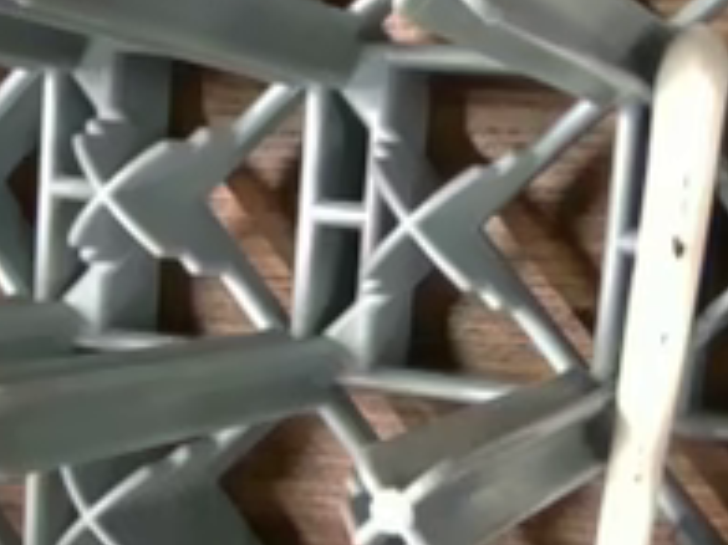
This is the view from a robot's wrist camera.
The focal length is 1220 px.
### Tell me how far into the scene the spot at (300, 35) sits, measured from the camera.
7.1 in

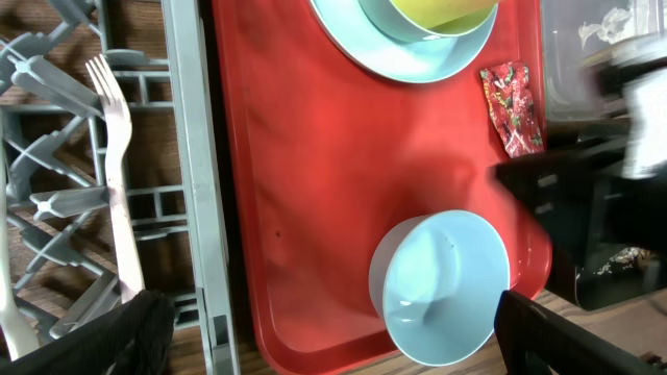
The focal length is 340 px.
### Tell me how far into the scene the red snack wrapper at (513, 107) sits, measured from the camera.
12.6 in

